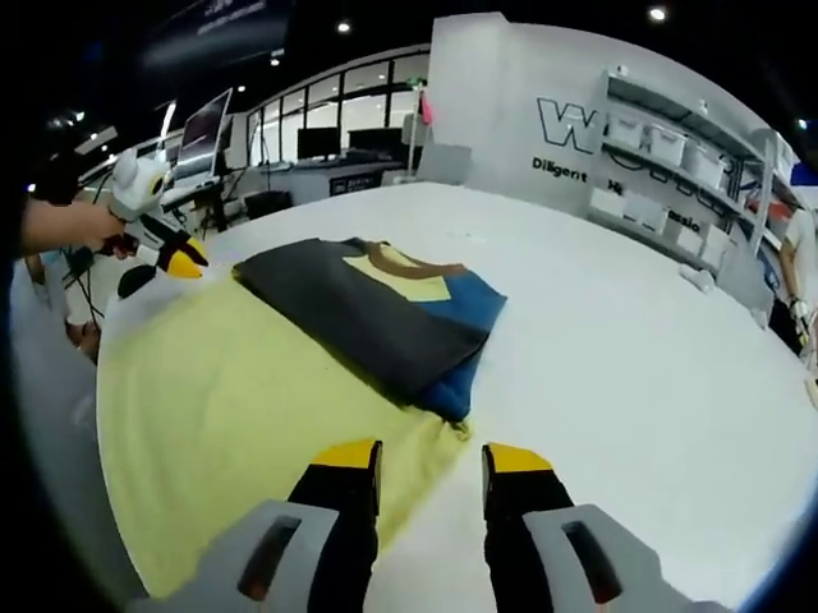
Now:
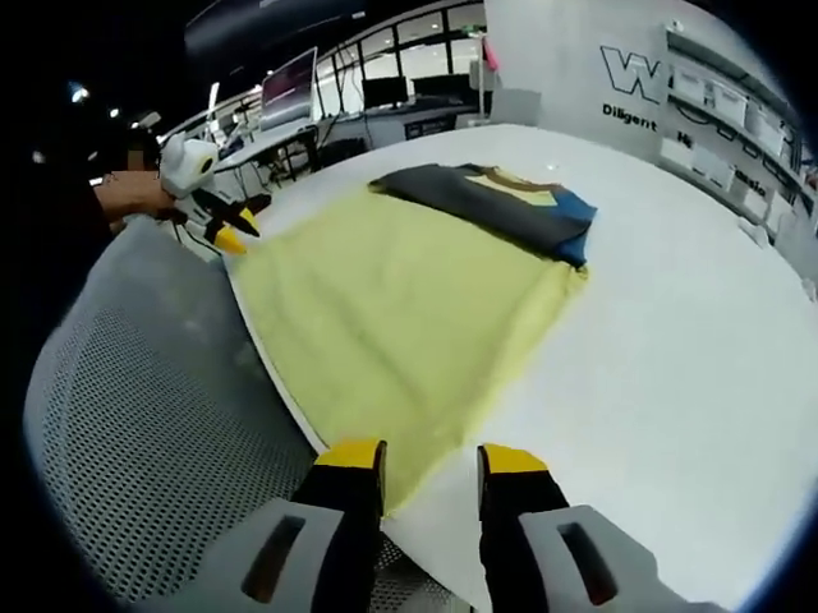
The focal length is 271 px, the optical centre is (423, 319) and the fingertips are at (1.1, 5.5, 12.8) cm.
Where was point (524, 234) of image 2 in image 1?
[382, 368]
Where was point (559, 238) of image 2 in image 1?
[433, 371]
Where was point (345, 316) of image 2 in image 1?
[163, 481]
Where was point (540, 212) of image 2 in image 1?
[421, 315]
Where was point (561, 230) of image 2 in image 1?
[441, 354]
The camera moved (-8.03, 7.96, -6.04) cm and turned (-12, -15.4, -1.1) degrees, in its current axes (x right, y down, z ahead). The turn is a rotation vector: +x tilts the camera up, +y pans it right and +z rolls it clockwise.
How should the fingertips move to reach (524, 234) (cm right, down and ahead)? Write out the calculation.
Same point in image 1: (382, 368)
Lens distortion: too large to triangulate
Estimated depth ≈ 24.9 cm
Right of the camera ≈ 10.2 cm
Down from the camera ≈ -8.5 cm
Offset = (right, down, depth) - fingertips = (10.2, -8.5, 24.9) - (1.1, 5.5, 12.8) = (9.1, -14.0, 12.1) cm
Between the fingers? no
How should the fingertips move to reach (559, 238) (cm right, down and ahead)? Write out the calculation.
Same point in image 1: (433, 371)
Lens distortion: too large to triangulate
Estimated depth ≈ 23.4 cm
Right of the camera ≈ 13.4 cm
Down from the camera ≈ -8.0 cm
Offset = (right, down, depth) - fingertips = (13.4, -8.0, 23.4) - (1.1, 5.5, 12.8) = (12.3, -13.5, 10.6) cm
Between the fingers? no
